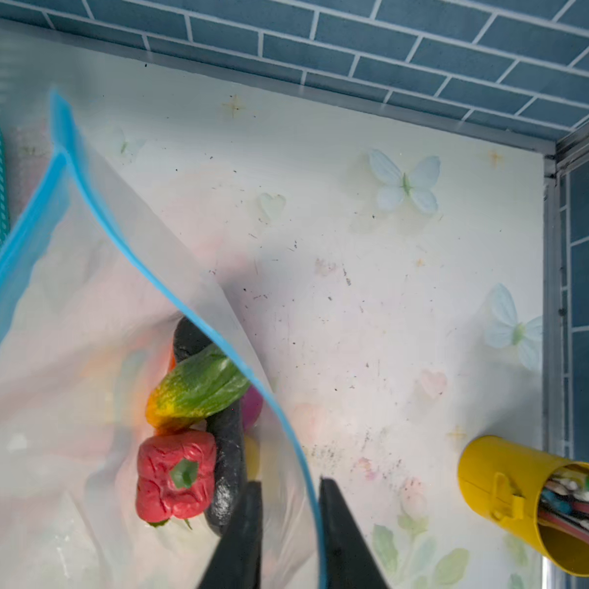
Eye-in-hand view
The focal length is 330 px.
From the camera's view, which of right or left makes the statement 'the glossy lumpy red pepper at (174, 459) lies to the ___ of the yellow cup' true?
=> left
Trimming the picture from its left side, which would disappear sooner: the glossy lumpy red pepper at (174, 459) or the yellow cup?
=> the glossy lumpy red pepper
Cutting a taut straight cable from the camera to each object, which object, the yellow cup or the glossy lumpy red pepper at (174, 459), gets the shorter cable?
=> the glossy lumpy red pepper
